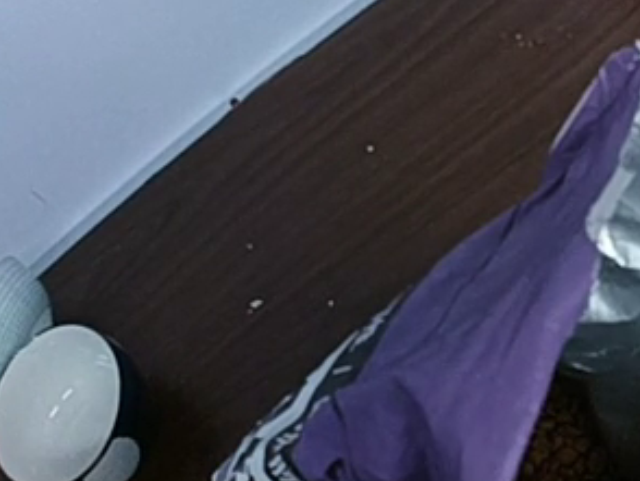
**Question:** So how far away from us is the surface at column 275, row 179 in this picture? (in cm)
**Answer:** About 54.8 centimeters.

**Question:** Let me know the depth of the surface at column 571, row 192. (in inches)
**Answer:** Looks like 5.1 inches.

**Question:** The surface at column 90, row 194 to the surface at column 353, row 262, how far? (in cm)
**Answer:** The distance is about 27.1 centimeters.

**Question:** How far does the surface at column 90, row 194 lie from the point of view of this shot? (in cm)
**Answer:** It's 62.4 centimeters away.

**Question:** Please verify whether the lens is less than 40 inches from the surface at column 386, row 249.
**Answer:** Yes

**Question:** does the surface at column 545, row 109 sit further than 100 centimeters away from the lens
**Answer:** No

